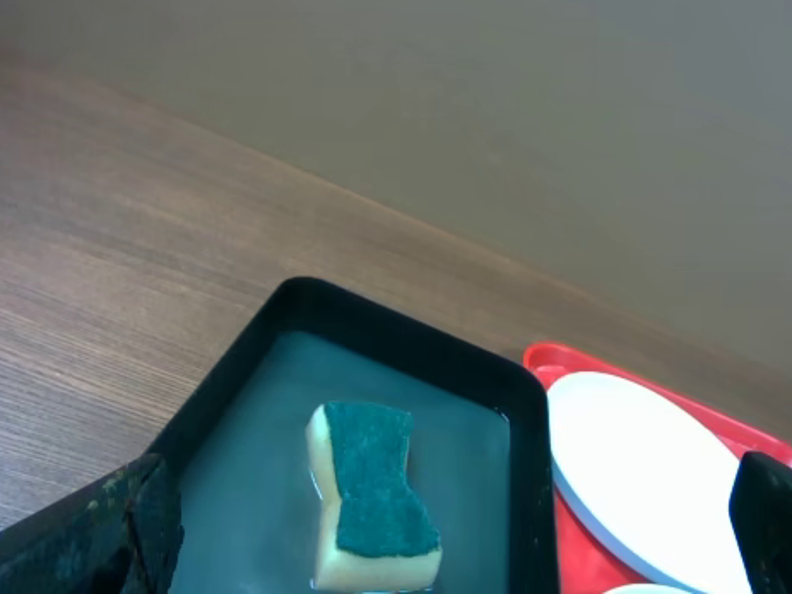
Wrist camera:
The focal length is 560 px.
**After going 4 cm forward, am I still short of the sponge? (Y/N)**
Y

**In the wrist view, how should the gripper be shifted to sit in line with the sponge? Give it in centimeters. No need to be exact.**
left by 3 cm and down by 13 cm

